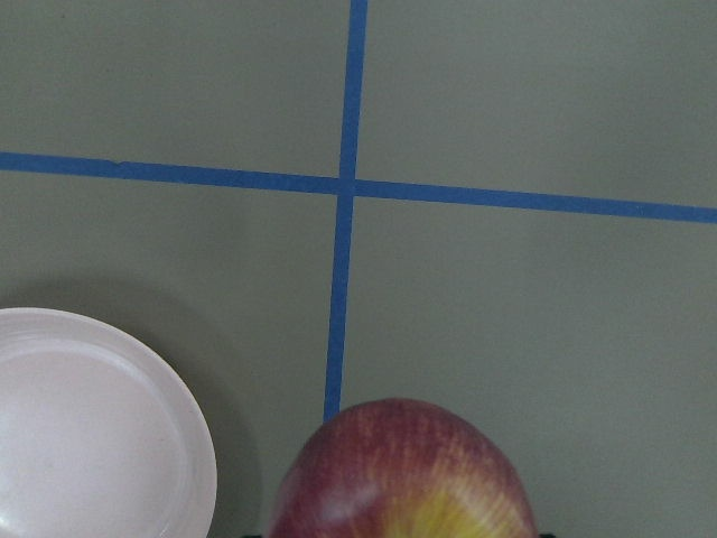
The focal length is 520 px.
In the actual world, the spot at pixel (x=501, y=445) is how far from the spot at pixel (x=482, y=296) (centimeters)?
Approx. 10.1 centimetres
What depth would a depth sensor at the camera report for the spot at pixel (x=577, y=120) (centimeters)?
Approx. 32.5 centimetres
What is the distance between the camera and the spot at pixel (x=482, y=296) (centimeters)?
Approx. 33.2 centimetres
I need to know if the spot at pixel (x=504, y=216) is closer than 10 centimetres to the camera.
No
